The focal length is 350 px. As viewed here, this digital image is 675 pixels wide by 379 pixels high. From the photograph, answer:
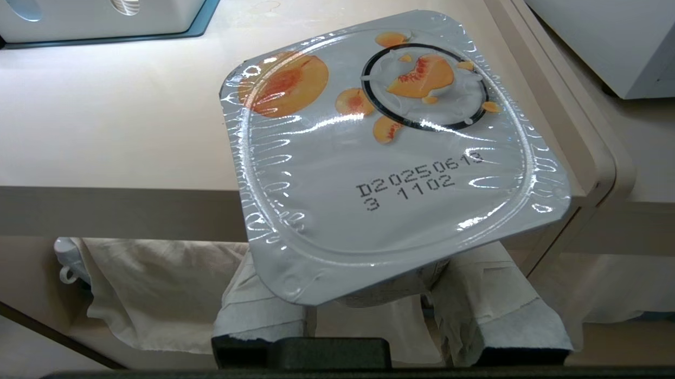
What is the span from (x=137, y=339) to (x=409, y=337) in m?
0.551

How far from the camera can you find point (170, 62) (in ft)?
1.535

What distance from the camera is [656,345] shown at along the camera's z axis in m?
0.664

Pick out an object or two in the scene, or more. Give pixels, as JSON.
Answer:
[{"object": "cup", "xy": [391, 161]}]

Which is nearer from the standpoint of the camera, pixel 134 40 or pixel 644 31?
pixel 644 31

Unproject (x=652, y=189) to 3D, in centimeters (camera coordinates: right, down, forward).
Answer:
(26.6, 0.0, 29.2)

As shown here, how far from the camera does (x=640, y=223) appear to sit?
312 millimetres

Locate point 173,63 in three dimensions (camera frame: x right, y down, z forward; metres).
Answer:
(-0.219, -0.169, 0.468)

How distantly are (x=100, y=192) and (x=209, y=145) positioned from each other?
106 millimetres

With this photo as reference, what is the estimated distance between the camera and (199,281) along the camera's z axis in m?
0.688

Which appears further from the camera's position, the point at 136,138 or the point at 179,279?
the point at 179,279

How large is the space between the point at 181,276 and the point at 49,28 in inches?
18.01

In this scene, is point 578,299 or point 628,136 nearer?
point 628,136

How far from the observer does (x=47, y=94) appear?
1.412 feet

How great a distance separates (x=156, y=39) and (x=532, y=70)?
1.662 ft

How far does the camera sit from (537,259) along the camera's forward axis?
382 millimetres

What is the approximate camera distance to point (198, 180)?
0.319m

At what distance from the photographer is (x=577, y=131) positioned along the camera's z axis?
0.996ft
